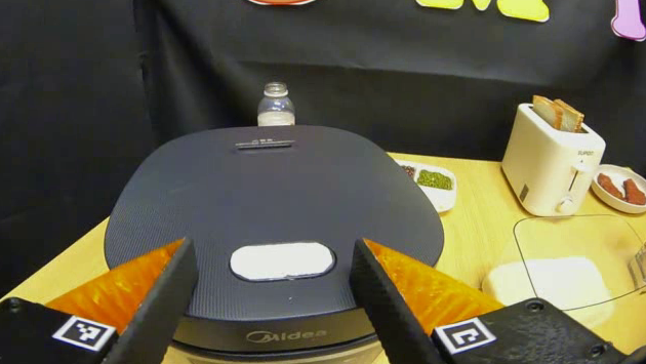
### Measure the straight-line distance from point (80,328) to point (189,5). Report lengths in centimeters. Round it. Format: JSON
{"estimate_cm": 79}

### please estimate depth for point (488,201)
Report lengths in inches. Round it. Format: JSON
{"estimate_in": 21}

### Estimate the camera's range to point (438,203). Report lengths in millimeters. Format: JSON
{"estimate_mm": 512}

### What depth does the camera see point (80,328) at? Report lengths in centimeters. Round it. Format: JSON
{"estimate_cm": 7}

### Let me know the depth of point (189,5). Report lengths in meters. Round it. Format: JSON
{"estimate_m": 0.62}

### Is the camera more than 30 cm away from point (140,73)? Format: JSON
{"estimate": true}

